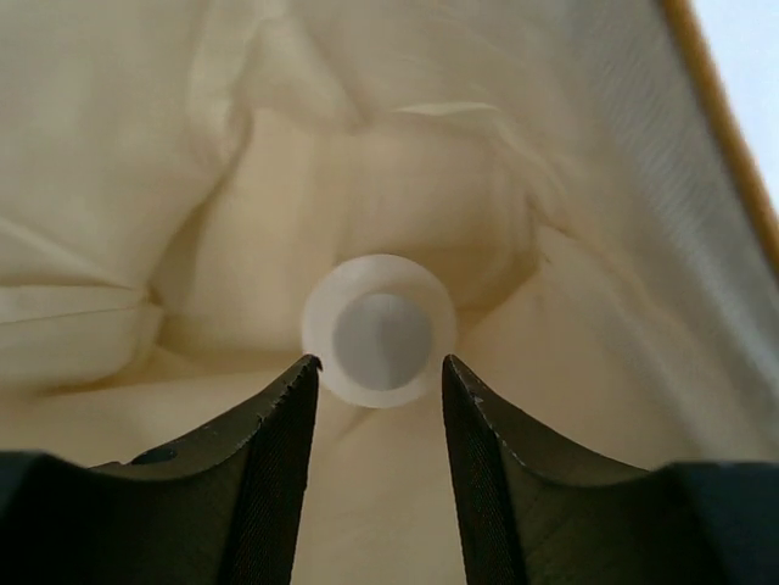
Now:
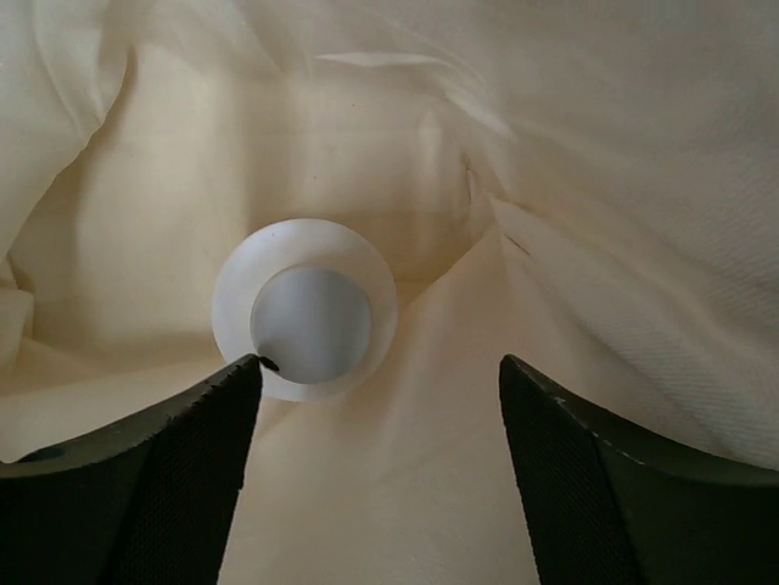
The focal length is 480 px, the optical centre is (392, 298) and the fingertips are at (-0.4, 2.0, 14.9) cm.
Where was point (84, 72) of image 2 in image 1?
[216, 133]
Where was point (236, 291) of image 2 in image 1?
[321, 313]
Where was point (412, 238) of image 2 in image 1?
[477, 269]
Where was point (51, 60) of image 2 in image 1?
[195, 124]
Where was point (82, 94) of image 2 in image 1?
[213, 150]
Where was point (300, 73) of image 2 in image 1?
[381, 125]
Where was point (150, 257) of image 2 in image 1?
[254, 281]
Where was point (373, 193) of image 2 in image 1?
[442, 229]
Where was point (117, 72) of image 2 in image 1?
[238, 132]
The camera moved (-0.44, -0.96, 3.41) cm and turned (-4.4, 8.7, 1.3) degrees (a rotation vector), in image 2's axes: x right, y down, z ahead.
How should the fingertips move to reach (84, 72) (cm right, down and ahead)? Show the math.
Match in image 1: (216, 133)
Lens distortion: too large to triangulate
Estimated depth ≈ 21.3 cm
Right of the camera ≈ -14.0 cm
Down from the camera ≈ -10.2 cm
From the fingertips = (right, down, depth) − fingertips = (-14.0, -10.2, 21.3) − (-0.4, 2.0, 14.9) = (-13.6, -12.2, 6.4) cm
Is that point where the fingertips would close? no
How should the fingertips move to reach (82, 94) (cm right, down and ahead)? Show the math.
Match in image 1: (213, 150)
Lens distortion: too large to triangulate
Estimated depth ≈ 21.8 cm
Right of the camera ≈ -14.4 cm
Down from the camera ≈ -9.5 cm
From the fingertips = (right, down, depth) − fingertips = (-14.4, -9.5, 21.8) − (-0.4, 2.0, 14.9) = (-14.0, -11.5, 6.9) cm
Is that point where the fingertips would close? no
